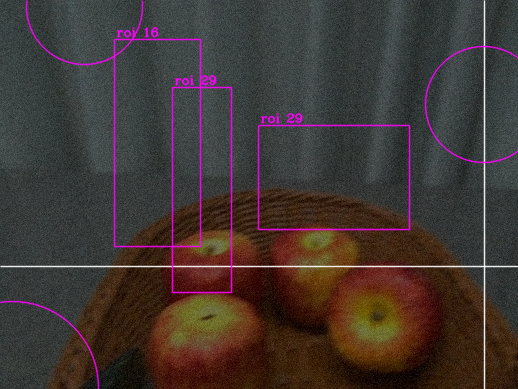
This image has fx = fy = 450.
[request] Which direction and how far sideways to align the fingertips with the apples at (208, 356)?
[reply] 4.7 centimeters to the left.
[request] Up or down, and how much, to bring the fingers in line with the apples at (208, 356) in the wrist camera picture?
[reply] 8.6 centimeters down.
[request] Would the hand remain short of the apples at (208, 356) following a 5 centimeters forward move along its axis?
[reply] Yes.
